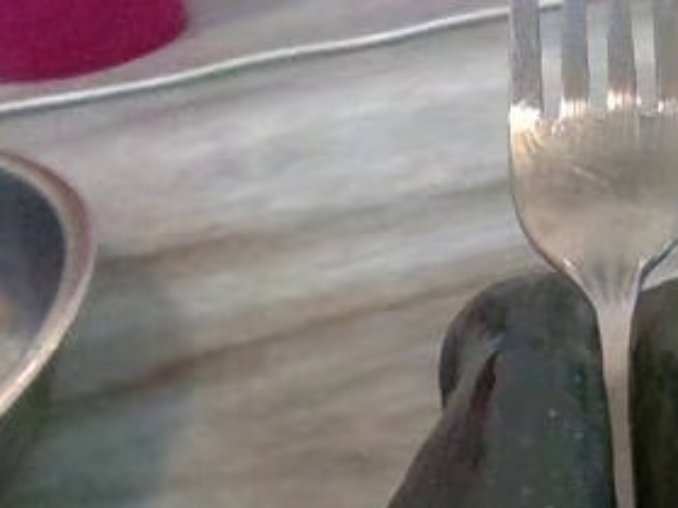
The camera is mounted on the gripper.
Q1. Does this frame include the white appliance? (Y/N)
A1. N.

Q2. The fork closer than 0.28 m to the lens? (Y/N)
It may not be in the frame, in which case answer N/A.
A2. Y.

